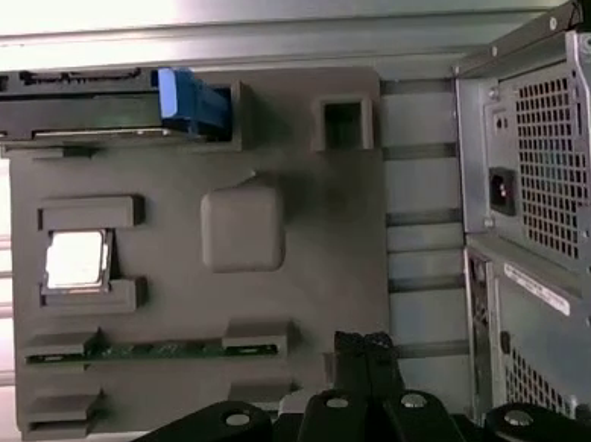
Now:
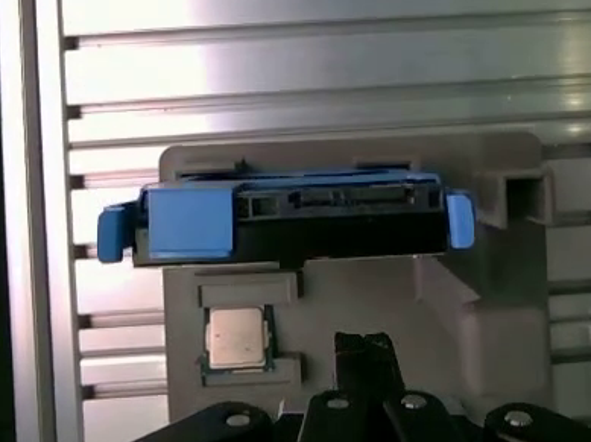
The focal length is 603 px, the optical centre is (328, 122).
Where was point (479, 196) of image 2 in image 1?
[314, 127]
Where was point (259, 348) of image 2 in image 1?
[96, 269]
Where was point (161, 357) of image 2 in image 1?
[9, 281]
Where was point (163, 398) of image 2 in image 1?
[10, 321]
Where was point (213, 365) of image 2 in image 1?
[51, 285]
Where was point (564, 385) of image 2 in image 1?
[403, 313]
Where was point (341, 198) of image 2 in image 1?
[68, 76]
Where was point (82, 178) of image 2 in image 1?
out of view
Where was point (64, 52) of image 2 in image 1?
out of view
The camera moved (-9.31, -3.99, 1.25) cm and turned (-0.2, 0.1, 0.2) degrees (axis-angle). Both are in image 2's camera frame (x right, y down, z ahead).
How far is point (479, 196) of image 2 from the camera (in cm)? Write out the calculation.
In image 1: (314, 127)
Lens distortion: small
Corrected for the turn = (314, 127) rotated by (0.2, -0.1, -0.2) degrees = (313, 125)
Parallax in x = 313 - 479 = -166 px
Pixels from centre = 313 - 328 = -15 px
Depth = (focal length · move right - pixels from centre · move ahead) / parallax = (603 · (-9.31) - (-15) · 1.25) / (-166) = (-5613.93 - (-18.75)) / (-166) = -5595.18 / (-166) = 33.7 cm
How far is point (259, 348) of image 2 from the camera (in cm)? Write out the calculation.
In image 1: (96, 269)
Lens distortion: small
Corrected for the turn = (96, 269) rotated by (0.2, -0.1, -0.2) degrees = (95, 268)
Parallax in x = 95 - 259 = -164 px
Pixels from centre = 95 - 328 = -233 px
Depth = (focal length · move right - pixels from centre · move ahead) / parallax = (603 · (-9.31) - (-233) · 1.25) / (-164) = (-5613.93 - (-291.25)) / (-164) = -5322.68 / (-164) = 32.5 cm
